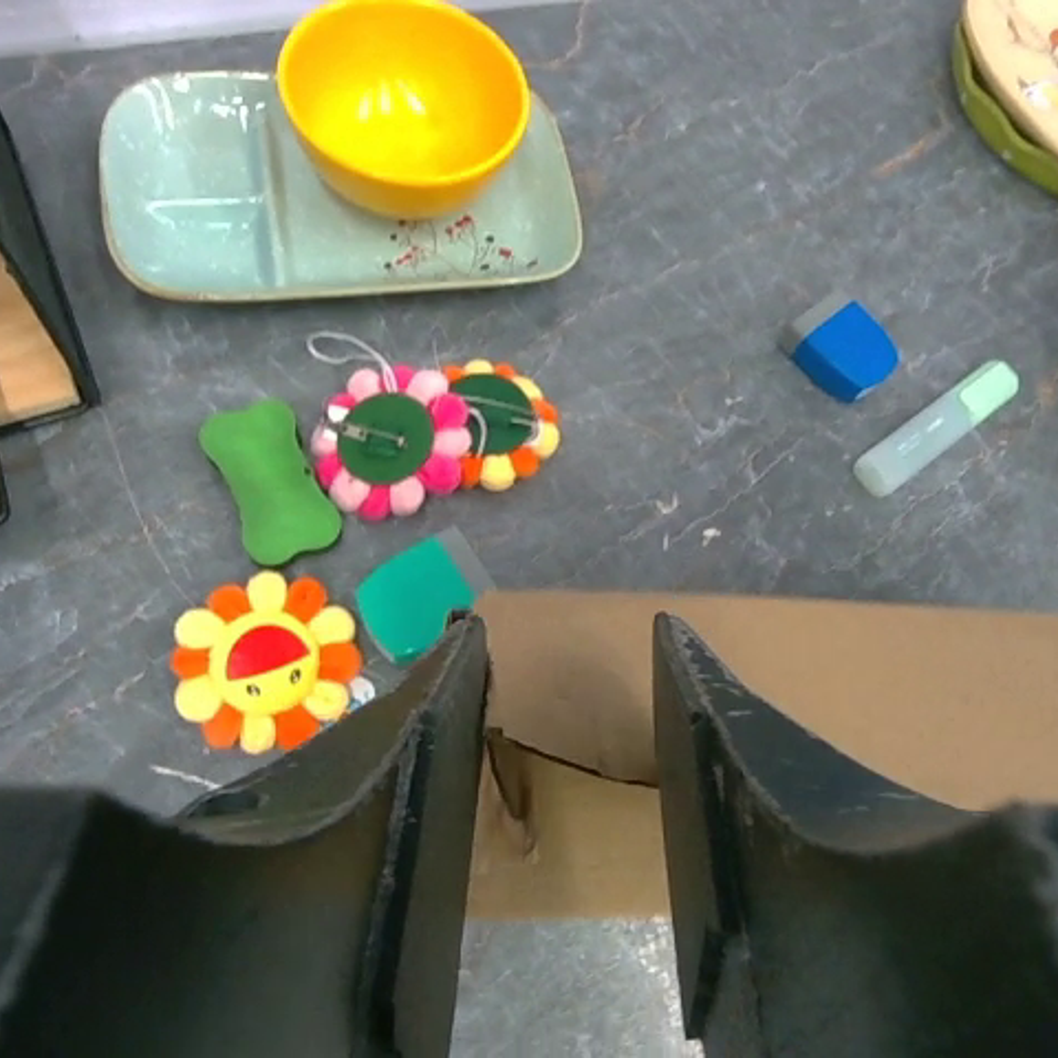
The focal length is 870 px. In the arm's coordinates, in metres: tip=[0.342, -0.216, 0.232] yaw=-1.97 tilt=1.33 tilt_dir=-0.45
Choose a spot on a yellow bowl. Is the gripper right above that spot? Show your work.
Yellow bowl: pixel (406, 100)
Where the gripper would land: (544, 682)
Gap right in the image ≈ -0.051 m
Gap up in the image ≈ 0.321 m
Image right, in the arm's axes = (cos(yaw), sin(yaw)) = (cos(-1.97), sin(-1.97)) = (-0.389, -0.921)
Image up, in the arm's axes = (-sin(yaw), cos(yaw)) = (0.921, -0.389)
Move = gap right × image right + gap up × image up = -0.051 × (-0.389, -0.921) + 0.321 × (0.921, -0.389) = (0.315, -0.078) m
New position = tip + move = (0.342, -0.216) + (0.315, -0.078) = (0.657, -0.294) m
Length of the move = √(0.315² + (-0.078)²) = 0.325 m
Lined up (within 0.02 m)? 0.325 ≥ 0.02, so no
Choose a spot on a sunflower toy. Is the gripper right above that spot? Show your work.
Sunflower toy: pixel (265, 662)
Where the gripper would land: (544, 682)
Gap right in the image ≈ -0.081 m
Gap up in the image ≈ 0.048 m
Image right, in the arm's axes = (cos(yaw), sin(yaw)) = (cos(-1.97), sin(-1.97)) = (-0.389, -0.921)
Image up, in the arm's axes = (-sin(yaw), cos(yaw)) = (0.921, -0.389)
Move = gap right × image right + gap up × image up = -0.081 × (-0.389, -0.921) + 0.048 × (0.921, -0.389) = (0.076, 0.056) m
New position = tip + move = (0.342, -0.216) + (0.076, 0.056) = (0.418, -0.160) m
Length of the move = √(0.076² + 0.056²) = 0.094 m
Lined up (within 0.02 m)? 0.094 ≥ 0.02, so no
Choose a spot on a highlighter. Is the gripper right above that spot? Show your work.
Highlighter: pixel (990, 386)
Where the gripper would land: (544, 682)
Gap right in the image ≈ 0.263 m
Gap up in the image ≈ 0.216 m
Image right, in the arm's axes = (cos(yaw), sin(yaw)) = (cos(-1.97), sin(-1.97)) = (-0.389, -0.921)
Image up, in the arm's axes = (-sin(yaw), cos(yaw)) = (0.921, -0.389)
Move = gap right × image right + gap up × image up = 0.263 × (-0.389, -0.921) + 0.216 × (0.921, -0.389) = (0.097, -0.326) m
New position = tip + move = (0.342, -0.216) + (0.097, -0.326) = (0.439, -0.542) m
Length of the move = √(0.097² + (-0.326)²) = 0.340 m
Lined up (within 0.02 m)? 0.340 ≥ 0.02, so no
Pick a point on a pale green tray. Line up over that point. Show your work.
Pale green tray: pixel (217, 208)
Where the gripper would land: (544, 682)
Gap right in the image ≈ -0.136 m
Gap up in the image ≈ 0.267 m
Image right, in the arm's axes = (cos(yaw), sin(yaw)) = (cos(-1.97), sin(-1.97)) = (-0.389, -0.921)
Image up, in the arm's axes = (-sin(yaw), cos(yaw)) = (0.921, -0.389)
Move = gap right × image right + gap up × image up = -0.136 × (-0.389, -0.921) + 0.267 × (0.921, -0.389) = (0.299, 0.021) m
New position = tip + move = (0.342, -0.216) + (0.299, 0.021) = (0.641, -0.195) m
Length of the move = √(0.299² + 0.021²) = 0.300 m
Already lined up (within 0.02 m)? 0.300 ≥ 0.02, so no
